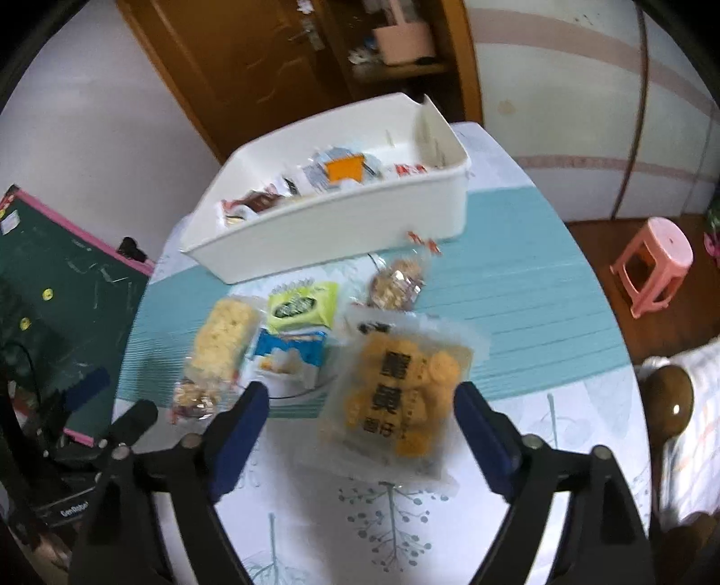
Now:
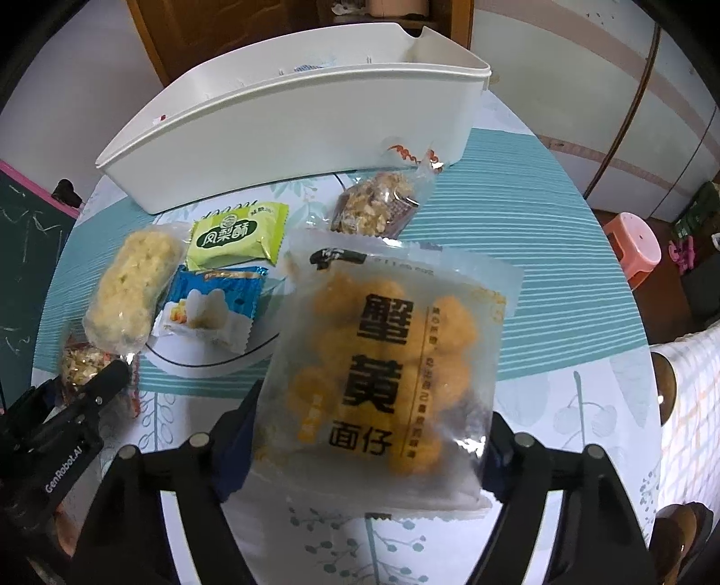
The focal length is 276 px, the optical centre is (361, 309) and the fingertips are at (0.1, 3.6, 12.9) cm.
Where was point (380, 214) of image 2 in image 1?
[397, 294]
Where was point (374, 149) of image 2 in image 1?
[394, 234]
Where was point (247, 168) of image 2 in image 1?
[303, 254]
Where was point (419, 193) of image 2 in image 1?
[424, 272]
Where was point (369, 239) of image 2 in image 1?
[391, 313]
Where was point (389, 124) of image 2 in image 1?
[401, 218]
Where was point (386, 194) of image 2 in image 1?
[400, 278]
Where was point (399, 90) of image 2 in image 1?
[402, 196]
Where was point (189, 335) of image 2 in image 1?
[274, 378]
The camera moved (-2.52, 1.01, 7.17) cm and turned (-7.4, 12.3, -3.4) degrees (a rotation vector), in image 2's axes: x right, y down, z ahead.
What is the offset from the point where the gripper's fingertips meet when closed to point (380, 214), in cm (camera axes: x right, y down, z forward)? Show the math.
Same point in image 1: (397, 294)
Lens distortion: too large to triangulate
Depth: about 13.3 cm
Right of the camera: about 1.0 cm
Down from the camera: about -4.8 cm
From the fingertips = (right, down, depth) - fingertips = (1.0, -4.8, 13.3) - (0.1, 3.6, 12.9) = (0.9, -8.4, 0.4) cm
Between the fingers? no
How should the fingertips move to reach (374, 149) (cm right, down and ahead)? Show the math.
Same point in image 1: (394, 234)
Lens distortion: too large to triangulate
Depth: about 16.5 cm
Right of the camera: about 0.9 cm
Down from the camera: about -11.0 cm
From the fingertips = (right, down, depth) - fingertips = (0.9, -11.0, 16.5) - (0.1, 3.6, 12.9) = (0.8, -14.6, 3.6) cm
Between the fingers? no
